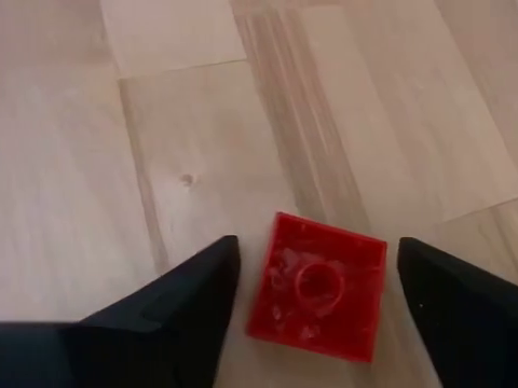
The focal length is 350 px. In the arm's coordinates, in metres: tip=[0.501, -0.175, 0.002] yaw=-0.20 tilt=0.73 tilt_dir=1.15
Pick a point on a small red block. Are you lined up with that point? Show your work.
Small red block: at (317, 288)
Spot straight below the gripper: (318, 258)
Offset right in the image ≈ -0.005 m
Offset up in the image ≈ -0.011 m
Image right, in the arm's axes = (cos(yaw), sin(yaw)) = (cos(-0.20), sin(-0.20)) = (0.980, -0.199)
Image up, in the arm's axes = (-sin(yaw), cos(yaw)) = (0.199, 0.980)
Move = offset right · image right + offset up · image up = -0.005 · (0.980, -0.199) + (-0.011) · (0.199, 0.980) = (-0.007, -0.010) m
Goal = tip + move = (0.501, -0.175) + (-0.007, -0.010) = (0.494, -0.185) m
Length of the move = √((-0.007)² + (-0.010)²) = 0.012 m
Lined up (within 0.02 m)? 0.012 < 0.02, so yes
